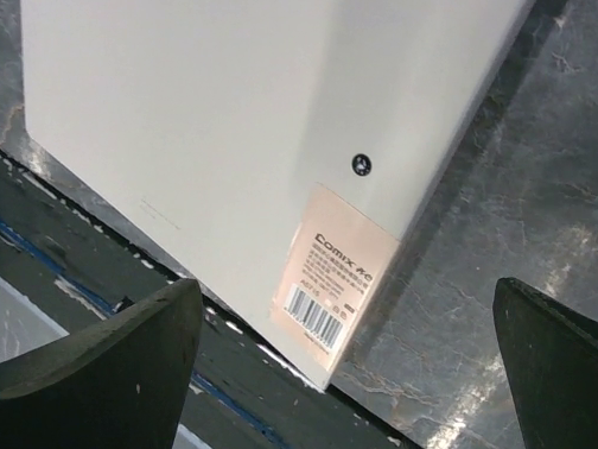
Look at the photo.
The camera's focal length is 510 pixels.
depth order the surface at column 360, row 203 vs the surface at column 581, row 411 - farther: The surface at column 360, row 203
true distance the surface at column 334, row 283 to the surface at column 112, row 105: 0.145 m
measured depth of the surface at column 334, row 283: 0.208 m
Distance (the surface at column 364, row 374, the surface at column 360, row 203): 0.100 m
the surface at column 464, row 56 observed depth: 0.146 m
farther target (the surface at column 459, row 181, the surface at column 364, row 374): The surface at column 364, row 374
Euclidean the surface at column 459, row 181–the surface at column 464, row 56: 0.050 m
